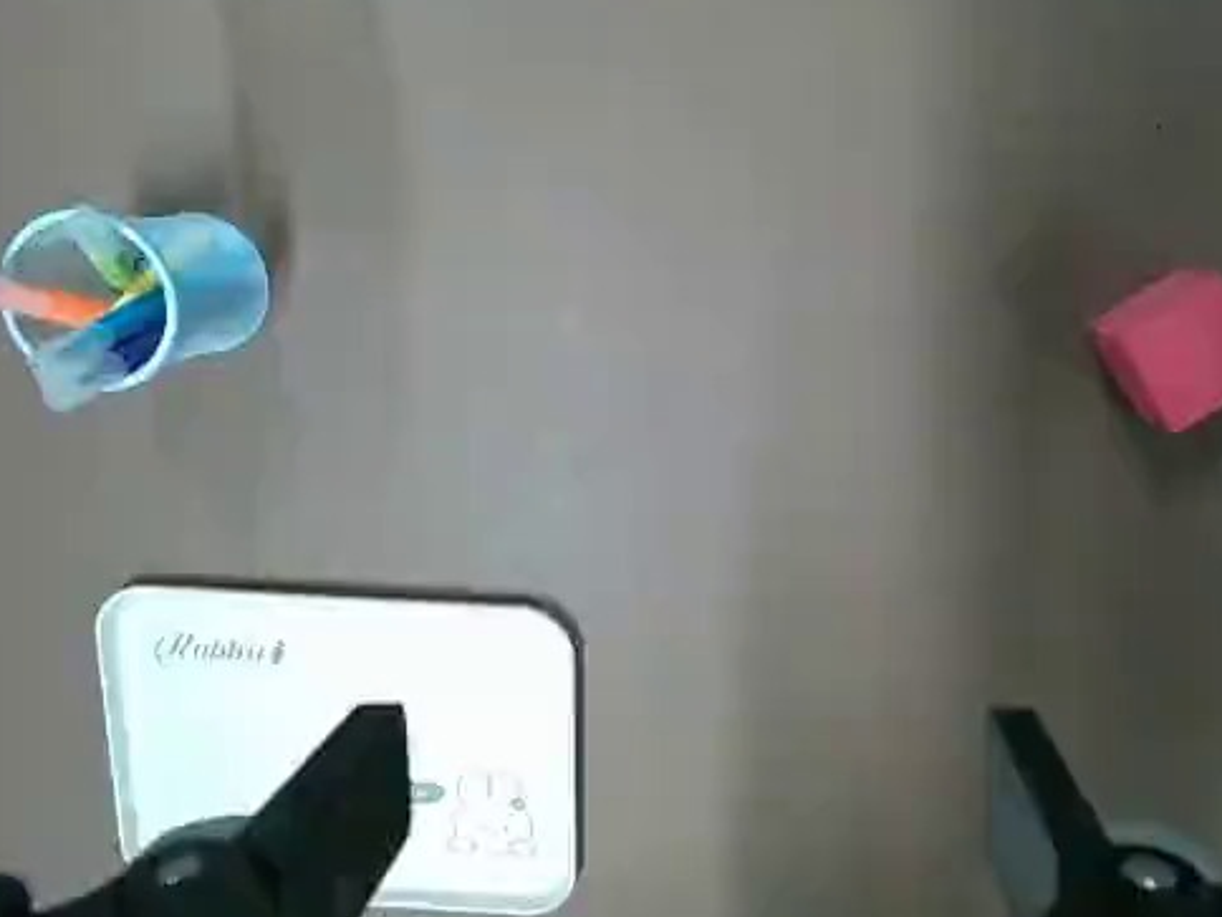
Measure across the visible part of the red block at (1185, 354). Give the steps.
Actual size: about 7.9 cm
Endpoints: (1146, 286), (1218, 411)
Size in the image = sqrt((1218 - 1146)^2 + (411 - 286)^2) = 144 px
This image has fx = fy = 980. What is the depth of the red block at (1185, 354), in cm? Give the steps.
Distance = focal length * actual size / size in the image = 980 * 7.9 / 144 = 53.8 cm
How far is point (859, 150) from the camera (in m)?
0.546
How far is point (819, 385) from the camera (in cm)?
57.5
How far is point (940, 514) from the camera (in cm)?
58.8
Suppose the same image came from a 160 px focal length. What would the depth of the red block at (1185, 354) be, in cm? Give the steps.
Distance = focal length * actual size / size in the image = 160 * 7.9 / 144 = 8.8 cm
